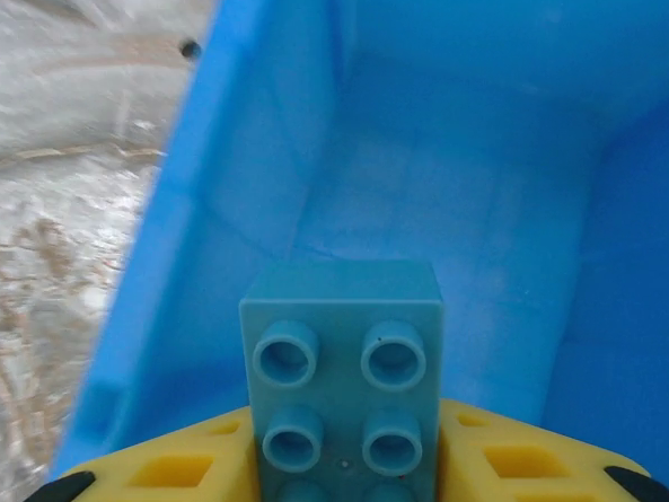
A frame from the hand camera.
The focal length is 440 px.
Would you say the studded light-blue brick at [342, 359] or the spot at [345, 80] is farther from the camera?
A) the spot at [345, 80]
B) the studded light-blue brick at [342, 359]
A
Need the farther of the spot at [255, 428] and the spot at [432, 225] from the camera.
A) the spot at [255, 428]
B) the spot at [432, 225]
B
Judging from the image, how far is the studded light-blue brick at [342, 359] from the spot at [84, 70]?
A) 8.8 inches
B) 4.0 inches
C) 1.8 inches
A
What's the distance from my viewpoint to the spot at [449, 63]?
A) 4.1 inches
B) 8.1 inches
B
